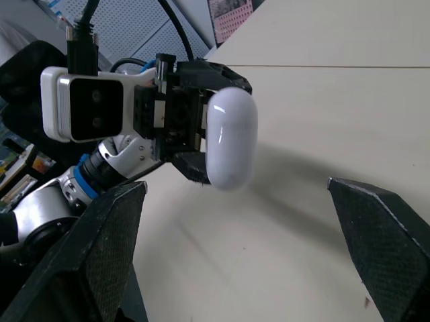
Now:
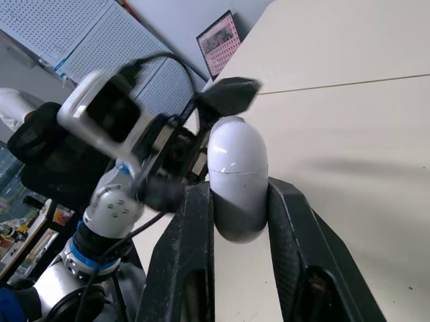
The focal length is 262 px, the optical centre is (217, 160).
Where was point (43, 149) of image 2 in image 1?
[29, 90]
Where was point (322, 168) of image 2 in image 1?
[318, 145]
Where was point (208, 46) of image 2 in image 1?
[218, 10]
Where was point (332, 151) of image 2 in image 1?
[330, 130]
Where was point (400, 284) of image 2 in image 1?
hidden
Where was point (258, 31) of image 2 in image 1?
[273, 0]
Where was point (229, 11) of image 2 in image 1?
out of view
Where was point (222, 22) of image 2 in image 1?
out of view
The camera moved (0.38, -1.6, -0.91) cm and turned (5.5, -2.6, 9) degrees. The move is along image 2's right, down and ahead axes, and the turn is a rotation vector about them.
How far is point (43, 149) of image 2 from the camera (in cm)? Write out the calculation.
Match in image 1: (29, 90)
Lens distortion: small
Corrected for the turn = (29, 90) rotated by (-5.5, 2.6, -9) degrees = (43, 146)
Shift in y = 146 − 149 = -3 px, too small to triangulate
Depth by eye ≈ 117.9 cm
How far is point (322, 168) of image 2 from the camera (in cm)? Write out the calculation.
Match in image 1: (318, 145)
Lens distortion: small
Corrected for the turn = (318, 145) rotated by (-5.5, 2.6, -9) degrees = (330, 153)
Shift in y = 153 − 168 = -15 px
Pixels from centre = 153 − 160 = -7 px
Depth = (focal length × move down − pixels from centre × move ahead) / shift = (262 × (-1.6) − (-7) × (-0.91)) / (-15) = (-419.2 − 6.37) / (-15) = -425.57 / (-15) = 28.4 cm
